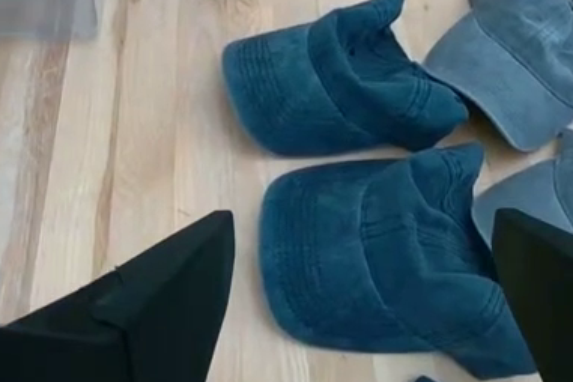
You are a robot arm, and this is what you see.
> Scanning the photo from its right edge to its left, does the centre come before or after the grey hat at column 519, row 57?
after
> Quick one: tapping the stitched brim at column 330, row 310 to move it farther from the grey hat. right or left side, as seen in the image?
right
> Trimming the image from the top edge downward, which of the stitched brim or the grey hat stays visible longer?
the stitched brim
